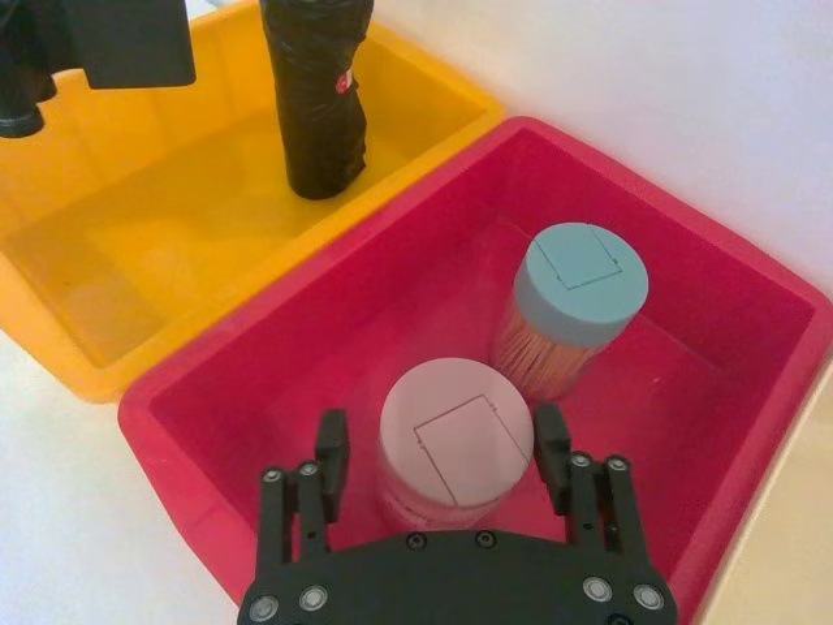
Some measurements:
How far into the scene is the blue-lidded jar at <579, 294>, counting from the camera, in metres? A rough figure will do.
About 0.19 m from the camera.

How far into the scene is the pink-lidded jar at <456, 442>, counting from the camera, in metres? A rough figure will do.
About 0.15 m from the camera.

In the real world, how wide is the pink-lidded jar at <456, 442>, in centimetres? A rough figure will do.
About 5 cm, judging by the image.

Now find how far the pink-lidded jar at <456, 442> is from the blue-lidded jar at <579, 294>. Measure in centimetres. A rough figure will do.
About 8 cm, straight-line.

